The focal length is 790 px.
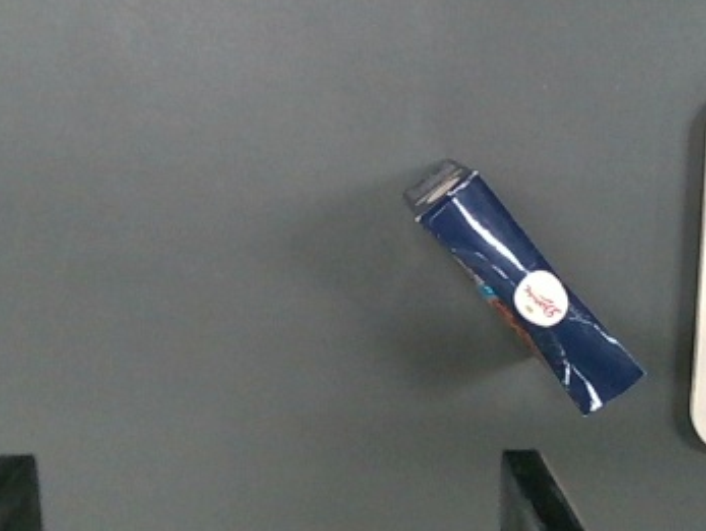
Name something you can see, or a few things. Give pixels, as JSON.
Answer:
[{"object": "cookie box", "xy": [521, 291]}]

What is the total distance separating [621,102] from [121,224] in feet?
1.194

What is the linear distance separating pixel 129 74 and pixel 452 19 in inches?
8.97

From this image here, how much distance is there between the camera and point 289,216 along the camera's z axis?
22.16 inches

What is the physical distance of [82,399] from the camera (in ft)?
1.918

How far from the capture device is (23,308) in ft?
1.860

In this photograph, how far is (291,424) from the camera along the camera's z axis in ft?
1.959

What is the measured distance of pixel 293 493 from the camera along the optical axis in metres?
0.609

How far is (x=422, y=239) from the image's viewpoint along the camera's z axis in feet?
1.871

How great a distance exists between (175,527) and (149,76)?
0.338 meters

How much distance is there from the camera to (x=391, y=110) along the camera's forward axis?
0.549m

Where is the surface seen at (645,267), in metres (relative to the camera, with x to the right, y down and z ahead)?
(0.211, 0.000, 0.578)

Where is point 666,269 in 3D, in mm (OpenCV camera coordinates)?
(225, 2, 579)

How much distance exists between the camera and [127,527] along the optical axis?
608mm

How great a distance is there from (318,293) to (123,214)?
0.151 metres
